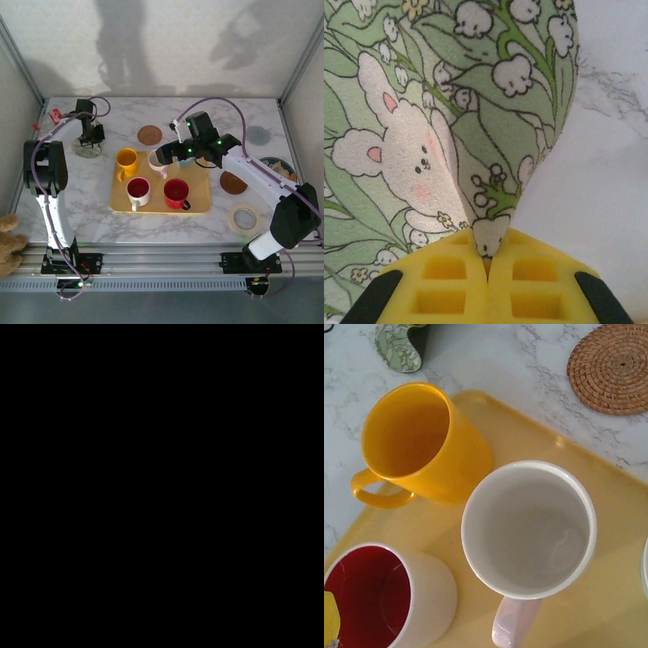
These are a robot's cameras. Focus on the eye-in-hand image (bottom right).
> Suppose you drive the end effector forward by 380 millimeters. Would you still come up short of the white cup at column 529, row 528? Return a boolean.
false
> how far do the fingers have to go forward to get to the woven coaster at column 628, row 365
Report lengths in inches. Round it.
around 10 inches
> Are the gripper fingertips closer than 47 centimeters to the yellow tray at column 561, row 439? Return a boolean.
true
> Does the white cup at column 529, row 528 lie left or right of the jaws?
right
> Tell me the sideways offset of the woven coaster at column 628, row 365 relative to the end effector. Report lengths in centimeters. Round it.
right 12 centimeters
